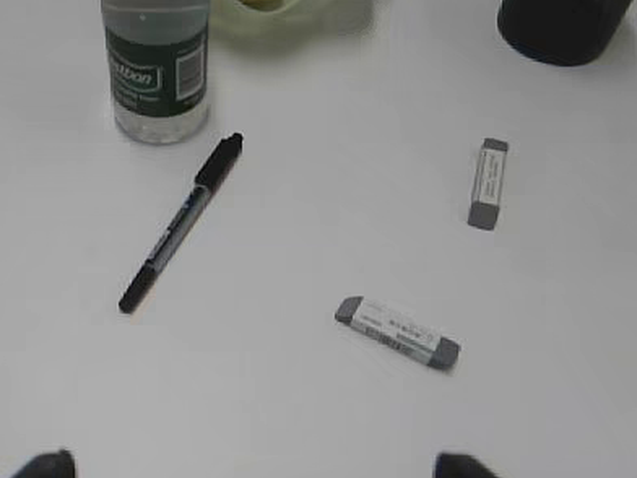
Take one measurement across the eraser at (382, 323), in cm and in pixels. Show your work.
Physical size ≈ 6.5 cm
Endpoints: (341, 303), (455, 360)
Size in the image = √((455 − 341)² + (360 − 303)²) = 127 px
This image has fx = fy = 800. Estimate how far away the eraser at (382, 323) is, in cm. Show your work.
Distance from the camera = focal length × physical size ÷ size in the image = 800 × 6.5 ÷ 127 = 40.9 cm
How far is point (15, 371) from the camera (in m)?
0.399
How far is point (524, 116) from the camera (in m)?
0.520
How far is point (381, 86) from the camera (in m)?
0.527
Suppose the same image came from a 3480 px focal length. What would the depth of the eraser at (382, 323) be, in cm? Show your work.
Distance from the camera = focal length × physical size ÷ size in the image = 3480 × 6.5 ÷ 127 = 178.1 cm
